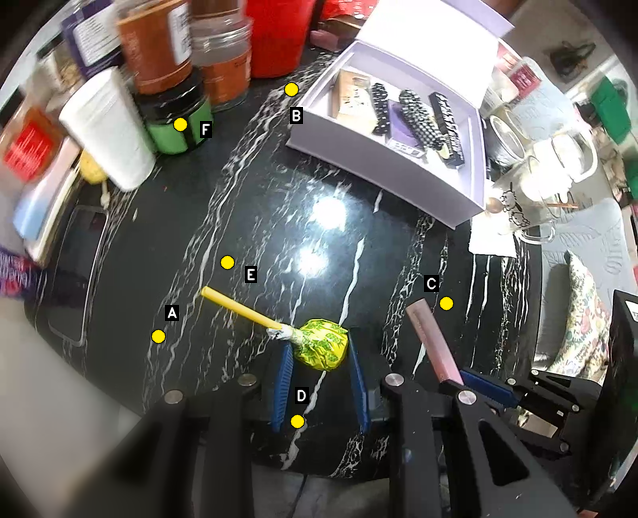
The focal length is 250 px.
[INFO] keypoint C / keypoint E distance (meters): 0.23
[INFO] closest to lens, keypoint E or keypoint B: keypoint E
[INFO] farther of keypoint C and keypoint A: keypoint C
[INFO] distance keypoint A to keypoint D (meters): 0.15
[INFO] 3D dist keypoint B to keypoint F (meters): 0.17
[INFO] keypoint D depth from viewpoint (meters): 0.19
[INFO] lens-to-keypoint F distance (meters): 0.18
